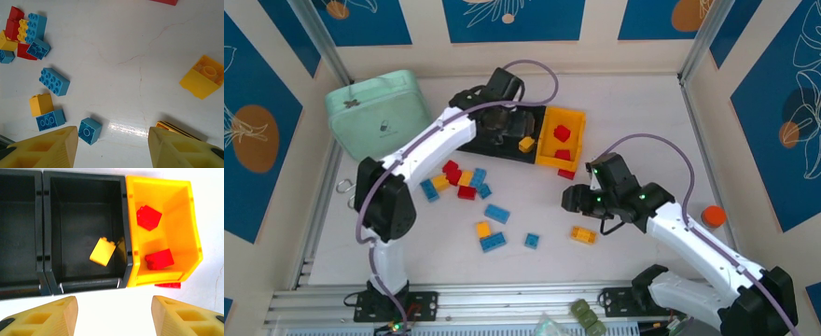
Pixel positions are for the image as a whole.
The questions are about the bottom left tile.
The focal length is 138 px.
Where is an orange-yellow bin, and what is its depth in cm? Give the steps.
Pixel: (182, 220)
Opposite edges: (163, 179), (165, 283)
Size in pixels = √((165 − 163)² + (283 − 179)²) = 104 px
Physical size ≈ 18.2 cm
Depth = focal length × physical size ÷ size in pixels = 138 × 18.2 ÷ 104 = 24.1 cm
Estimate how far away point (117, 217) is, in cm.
23.1
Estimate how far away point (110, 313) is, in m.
0.260
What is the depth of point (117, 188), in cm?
22.6
